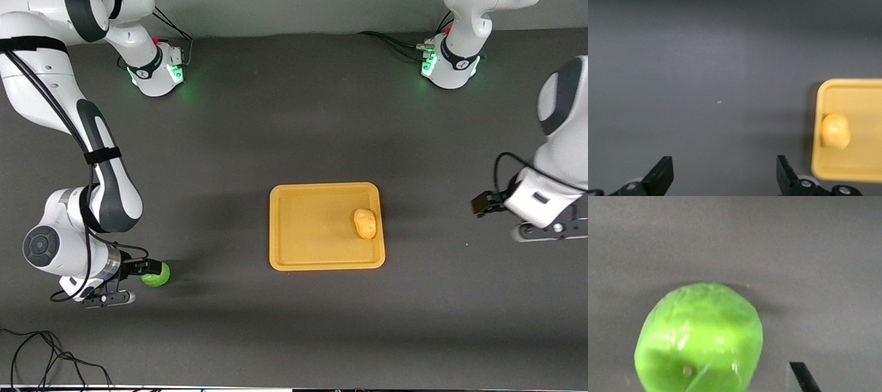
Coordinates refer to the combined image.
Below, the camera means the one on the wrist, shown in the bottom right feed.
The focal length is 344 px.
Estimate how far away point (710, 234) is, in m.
0.231
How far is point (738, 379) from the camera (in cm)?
17.3
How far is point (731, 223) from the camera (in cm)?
22.9
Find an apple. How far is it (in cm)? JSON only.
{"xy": [697, 350], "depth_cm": 16.6}
